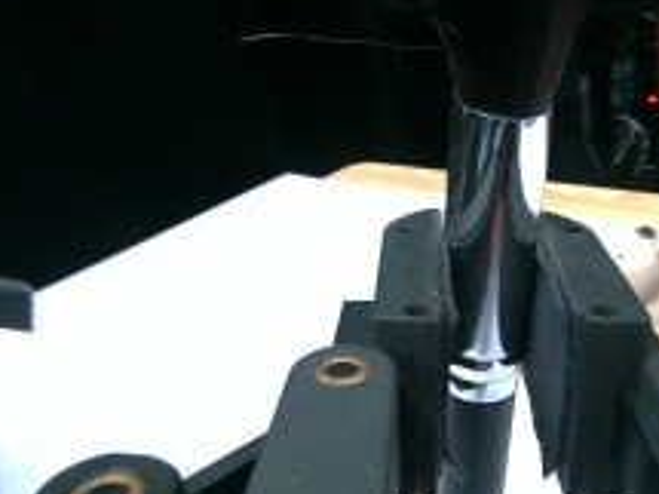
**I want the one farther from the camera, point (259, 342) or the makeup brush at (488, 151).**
point (259, 342)

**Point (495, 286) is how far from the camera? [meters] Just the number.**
0.092

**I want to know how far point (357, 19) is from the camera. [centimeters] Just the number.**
152.7

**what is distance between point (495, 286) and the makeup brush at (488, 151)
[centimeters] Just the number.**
2.0

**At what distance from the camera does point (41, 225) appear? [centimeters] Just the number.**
121.9

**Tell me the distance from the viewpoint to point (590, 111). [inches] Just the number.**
68.4

